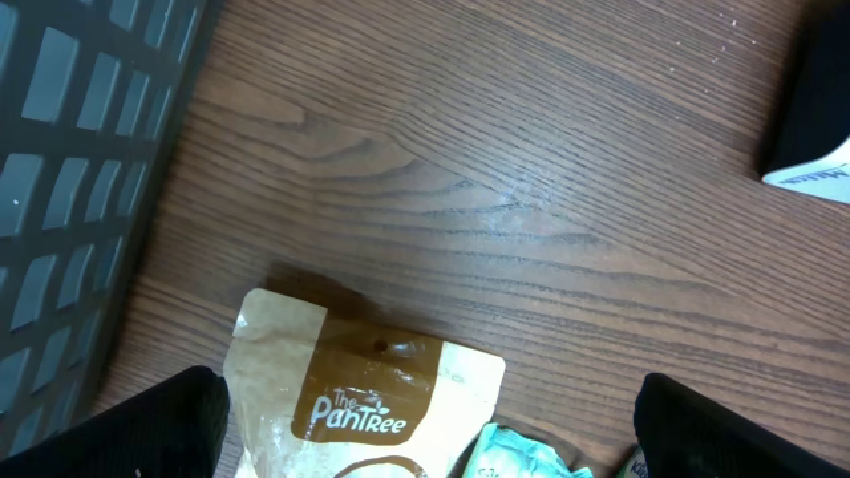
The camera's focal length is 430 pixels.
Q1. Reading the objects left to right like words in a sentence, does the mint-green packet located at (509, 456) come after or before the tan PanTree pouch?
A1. after

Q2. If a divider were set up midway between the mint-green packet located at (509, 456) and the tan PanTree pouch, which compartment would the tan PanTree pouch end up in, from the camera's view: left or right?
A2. left

